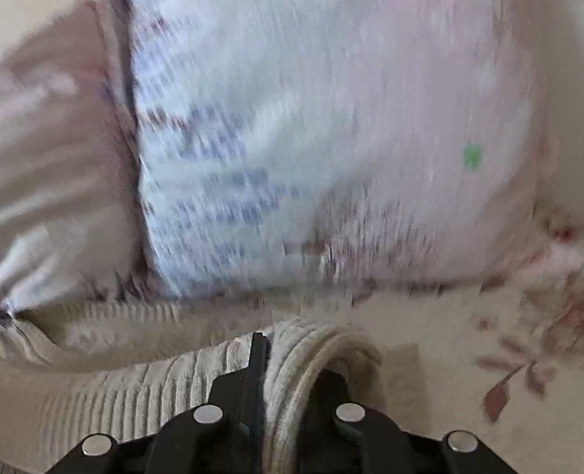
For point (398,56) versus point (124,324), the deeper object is point (124,324).
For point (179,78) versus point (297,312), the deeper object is point (297,312).
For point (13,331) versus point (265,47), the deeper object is point (13,331).
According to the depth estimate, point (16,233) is 28.5 cm from the camera.
